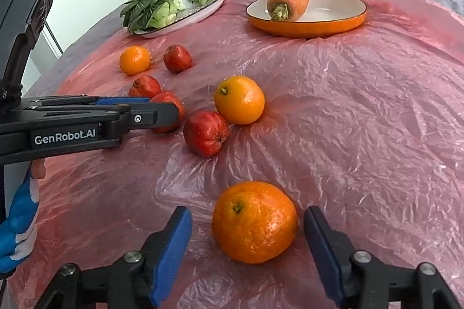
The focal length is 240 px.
Input: If this were one lens of a stereo pair, which would show the larger disparity between left and right images: the carrot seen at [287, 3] or the orange seen at [255, 217]?
Output: The orange.
Input: A scanner reads this picture one horizontal line at a time, beginning with the bottom line. Which of the orange seen at [255, 217] or the carrot does it reach first?
Output: The orange.
Input: A scan reads the image's pixels row by row starting from the bottom. Which does it reach first, the orange seen at [255, 217] or the carrot?
Output: The orange.
Input: Sorting objects by depth in ascending order, with depth measured from the camera, which comes first, the carrot or the orange seen at [255, 217]?
Output: The orange.
